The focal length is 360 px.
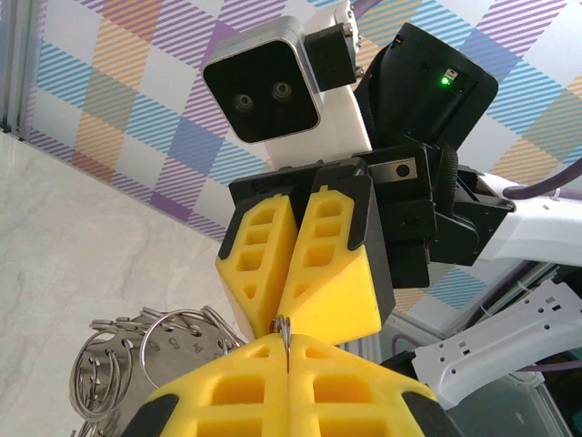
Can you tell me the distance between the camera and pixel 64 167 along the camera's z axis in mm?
639

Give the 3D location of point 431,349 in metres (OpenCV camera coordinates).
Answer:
(0.183, 0.163, 0.446)

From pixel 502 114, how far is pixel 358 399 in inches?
25.50

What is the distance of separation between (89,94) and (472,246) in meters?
0.685

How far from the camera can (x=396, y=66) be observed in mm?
210

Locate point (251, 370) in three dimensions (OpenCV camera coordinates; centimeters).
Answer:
(-0.7, 3.0, 7.2)

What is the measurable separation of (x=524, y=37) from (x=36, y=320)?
76.6cm

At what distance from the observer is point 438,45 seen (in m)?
0.194

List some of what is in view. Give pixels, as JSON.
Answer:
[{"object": "keyring", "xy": [127, 360]}]

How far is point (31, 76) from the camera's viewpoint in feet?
2.116

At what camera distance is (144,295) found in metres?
0.517

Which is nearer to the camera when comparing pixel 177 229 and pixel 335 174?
pixel 335 174

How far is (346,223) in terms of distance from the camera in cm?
12.7

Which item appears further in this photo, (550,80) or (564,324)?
(550,80)

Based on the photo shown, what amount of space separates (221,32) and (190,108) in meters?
0.141

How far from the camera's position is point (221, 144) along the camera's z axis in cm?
66.9

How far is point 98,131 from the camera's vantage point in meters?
0.688

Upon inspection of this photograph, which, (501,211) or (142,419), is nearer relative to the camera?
(142,419)
